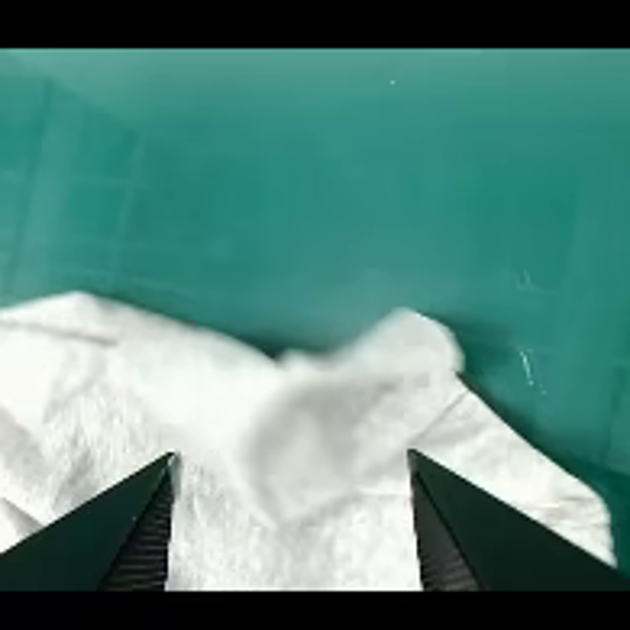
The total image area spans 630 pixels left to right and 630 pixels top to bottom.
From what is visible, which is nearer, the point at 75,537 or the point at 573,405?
the point at 75,537

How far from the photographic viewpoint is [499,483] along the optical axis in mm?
286

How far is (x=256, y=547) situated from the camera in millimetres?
315

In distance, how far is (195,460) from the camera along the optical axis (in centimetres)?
32.6

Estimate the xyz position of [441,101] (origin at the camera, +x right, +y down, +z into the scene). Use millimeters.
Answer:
(55, -93, 337)

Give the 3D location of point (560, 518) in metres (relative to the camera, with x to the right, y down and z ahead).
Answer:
(0.089, 0.074, 0.274)

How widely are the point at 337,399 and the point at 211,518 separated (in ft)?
0.258

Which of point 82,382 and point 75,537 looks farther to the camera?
point 82,382

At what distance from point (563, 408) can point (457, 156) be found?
0.116 metres

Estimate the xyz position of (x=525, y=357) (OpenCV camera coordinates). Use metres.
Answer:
(0.083, 0.017, 0.302)

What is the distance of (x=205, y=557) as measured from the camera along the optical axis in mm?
319

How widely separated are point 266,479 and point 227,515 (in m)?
0.026

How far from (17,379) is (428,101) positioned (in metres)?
0.236

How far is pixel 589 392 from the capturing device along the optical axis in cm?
29.1

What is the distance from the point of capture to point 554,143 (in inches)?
12.39

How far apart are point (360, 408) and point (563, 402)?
0.078m

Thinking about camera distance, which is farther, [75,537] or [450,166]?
[450,166]

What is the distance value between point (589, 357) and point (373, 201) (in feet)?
0.371

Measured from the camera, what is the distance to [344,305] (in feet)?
1.093

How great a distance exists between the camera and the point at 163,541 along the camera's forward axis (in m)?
0.151

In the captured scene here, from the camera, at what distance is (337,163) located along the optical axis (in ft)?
1.146
